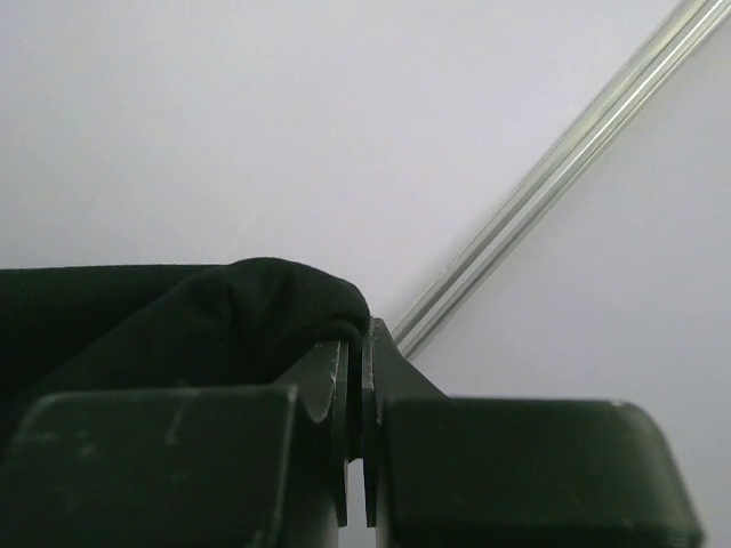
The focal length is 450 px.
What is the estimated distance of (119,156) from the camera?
0.971 ft

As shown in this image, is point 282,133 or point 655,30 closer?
point 282,133

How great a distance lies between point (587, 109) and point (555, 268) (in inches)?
6.59

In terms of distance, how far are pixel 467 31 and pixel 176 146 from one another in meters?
0.246

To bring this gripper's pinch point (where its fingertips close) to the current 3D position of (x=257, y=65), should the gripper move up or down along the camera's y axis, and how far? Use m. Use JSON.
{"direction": "up", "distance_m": 0.160}

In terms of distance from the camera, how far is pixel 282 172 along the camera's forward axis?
0.349 metres

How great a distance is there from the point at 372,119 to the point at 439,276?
201 mm

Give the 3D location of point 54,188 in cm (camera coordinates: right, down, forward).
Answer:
(-20.6, -5.6, 29.1)

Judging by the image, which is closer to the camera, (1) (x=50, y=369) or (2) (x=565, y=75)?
(1) (x=50, y=369)

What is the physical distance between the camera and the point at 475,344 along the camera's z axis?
0.497 metres

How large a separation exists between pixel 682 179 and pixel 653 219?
0.150 ft

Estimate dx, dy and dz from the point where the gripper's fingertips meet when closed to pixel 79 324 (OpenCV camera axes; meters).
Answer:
(-0.107, 0.001, 0.019)

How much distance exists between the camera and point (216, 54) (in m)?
0.288

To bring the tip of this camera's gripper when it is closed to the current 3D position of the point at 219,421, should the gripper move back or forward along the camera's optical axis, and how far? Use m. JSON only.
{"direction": "back", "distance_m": 0.116}

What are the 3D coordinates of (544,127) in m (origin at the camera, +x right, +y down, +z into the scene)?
(0.181, -0.150, 0.454)

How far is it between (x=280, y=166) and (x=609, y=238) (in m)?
0.337

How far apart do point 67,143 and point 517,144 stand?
38.4cm

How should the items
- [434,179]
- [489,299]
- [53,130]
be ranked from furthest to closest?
[489,299]
[434,179]
[53,130]

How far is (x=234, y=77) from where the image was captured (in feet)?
0.985

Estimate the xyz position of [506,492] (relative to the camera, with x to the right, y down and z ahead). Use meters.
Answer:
(0.010, 0.015, 0.031)

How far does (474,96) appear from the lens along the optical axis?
1.300 feet

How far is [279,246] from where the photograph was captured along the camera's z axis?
38.1 centimetres

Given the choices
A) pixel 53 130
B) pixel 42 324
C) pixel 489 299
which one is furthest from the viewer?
pixel 489 299

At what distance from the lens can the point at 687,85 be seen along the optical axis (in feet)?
1.439

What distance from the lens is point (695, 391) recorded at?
0.410 metres

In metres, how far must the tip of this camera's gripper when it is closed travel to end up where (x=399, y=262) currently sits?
0.312

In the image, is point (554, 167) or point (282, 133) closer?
point (282, 133)
